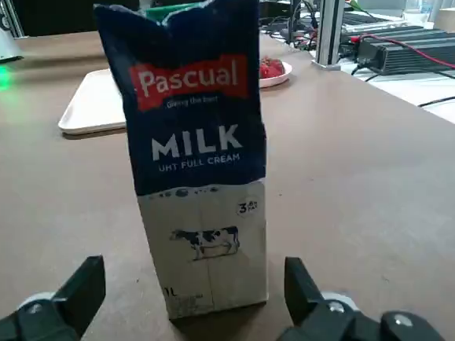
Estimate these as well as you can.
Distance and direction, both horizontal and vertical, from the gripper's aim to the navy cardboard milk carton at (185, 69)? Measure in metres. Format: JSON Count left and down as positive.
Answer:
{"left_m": 0.004, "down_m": -0.093}
